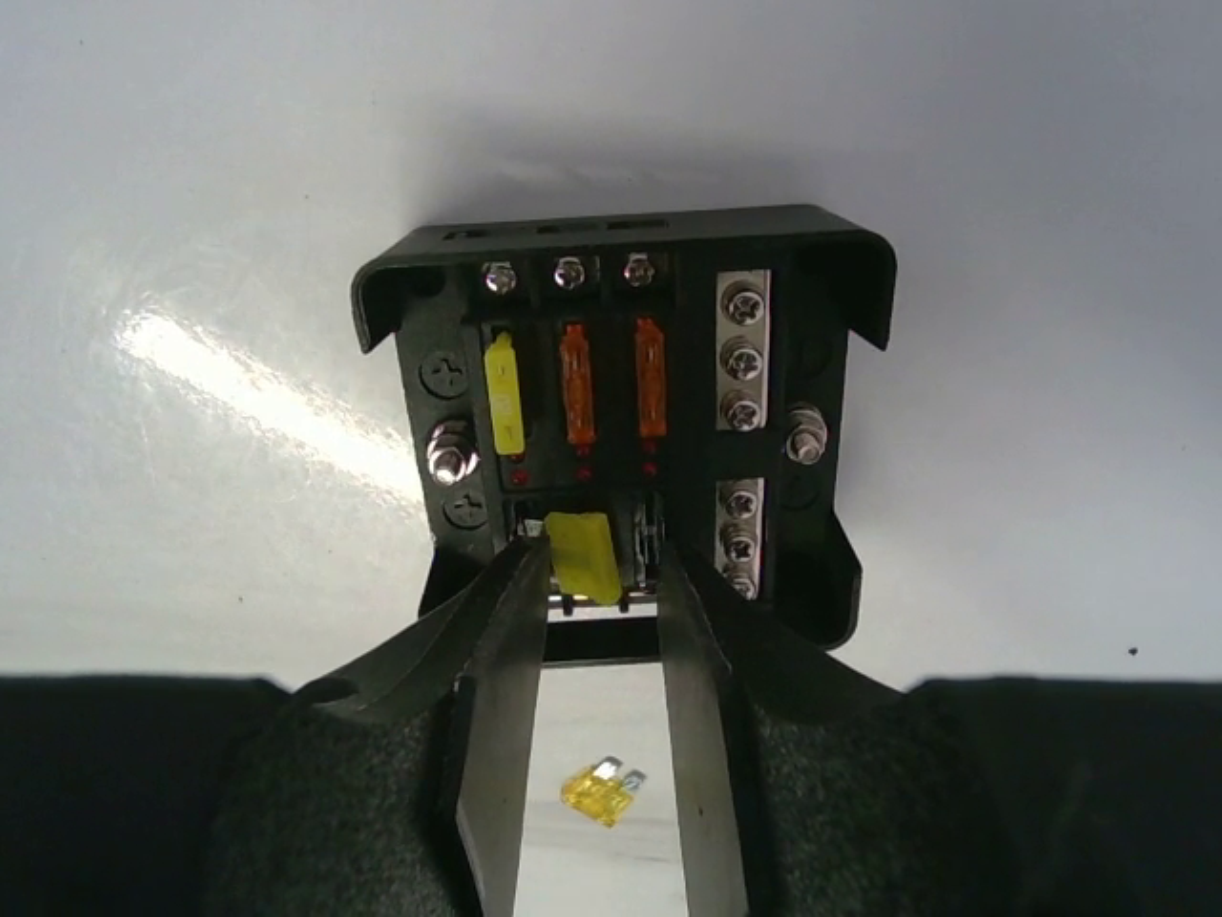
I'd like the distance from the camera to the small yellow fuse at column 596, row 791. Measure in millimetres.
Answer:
Roughly 216 millimetres from the viewpoint.
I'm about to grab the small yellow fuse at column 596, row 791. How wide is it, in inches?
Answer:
0.7 inches
